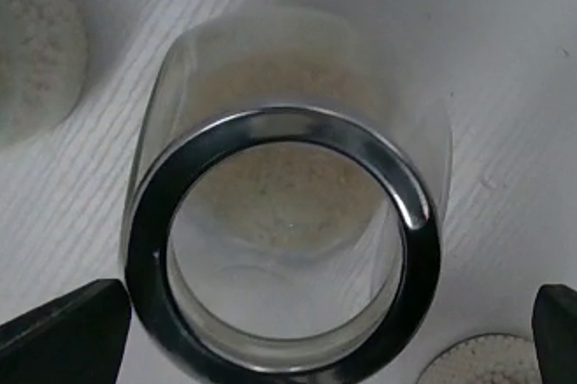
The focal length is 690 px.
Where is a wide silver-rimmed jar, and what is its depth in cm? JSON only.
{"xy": [290, 177], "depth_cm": 24.5}
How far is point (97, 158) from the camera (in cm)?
23.7
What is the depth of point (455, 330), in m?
0.268
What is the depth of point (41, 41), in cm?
19.0
